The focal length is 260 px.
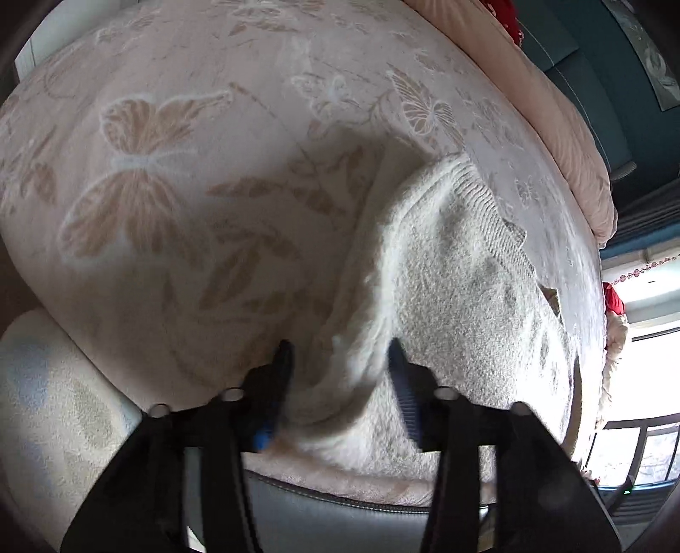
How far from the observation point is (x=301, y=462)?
0.413 ft

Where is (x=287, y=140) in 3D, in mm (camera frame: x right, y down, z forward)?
(-36, -93, 159)

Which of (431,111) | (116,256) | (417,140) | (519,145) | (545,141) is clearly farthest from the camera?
(545,141)

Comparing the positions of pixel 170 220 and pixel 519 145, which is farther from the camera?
pixel 519 145

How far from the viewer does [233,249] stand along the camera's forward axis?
0.425 feet

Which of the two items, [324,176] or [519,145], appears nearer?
[324,176]

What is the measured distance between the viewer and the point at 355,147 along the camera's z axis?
7.27 inches

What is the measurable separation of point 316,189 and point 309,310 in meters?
0.076

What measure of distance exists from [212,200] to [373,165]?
0.122 m

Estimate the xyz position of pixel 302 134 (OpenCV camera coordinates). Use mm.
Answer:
(-27, -101, 166)

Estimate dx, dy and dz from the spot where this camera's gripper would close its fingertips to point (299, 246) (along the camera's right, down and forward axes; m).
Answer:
(-0.023, -0.052, 0.017)

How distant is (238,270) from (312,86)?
170mm

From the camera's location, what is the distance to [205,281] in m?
0.119

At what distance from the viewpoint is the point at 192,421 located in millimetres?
63

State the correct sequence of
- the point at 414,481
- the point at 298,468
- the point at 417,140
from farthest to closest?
the point at 417,140
the point at 414,481
the point at 298,468

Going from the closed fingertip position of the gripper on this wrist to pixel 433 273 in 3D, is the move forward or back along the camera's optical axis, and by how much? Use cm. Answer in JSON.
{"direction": "forward", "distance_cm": 3.2}

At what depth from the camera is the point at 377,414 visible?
127 mm

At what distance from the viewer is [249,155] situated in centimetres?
14.4

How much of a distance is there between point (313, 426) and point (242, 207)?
118mm

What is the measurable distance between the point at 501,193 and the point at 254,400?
1.239ft

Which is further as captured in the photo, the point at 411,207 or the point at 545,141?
the point at 545,141

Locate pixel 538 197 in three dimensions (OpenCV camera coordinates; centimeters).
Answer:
(41.7, -16.8, 41.6)

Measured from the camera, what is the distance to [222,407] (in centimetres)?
6.6

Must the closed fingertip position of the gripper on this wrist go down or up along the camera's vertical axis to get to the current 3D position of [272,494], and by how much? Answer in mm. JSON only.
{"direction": "down", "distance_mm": 97}

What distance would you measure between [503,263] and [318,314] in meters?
0.175

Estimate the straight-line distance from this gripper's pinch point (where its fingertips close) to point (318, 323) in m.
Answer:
0.019

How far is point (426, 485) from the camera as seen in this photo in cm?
16.5
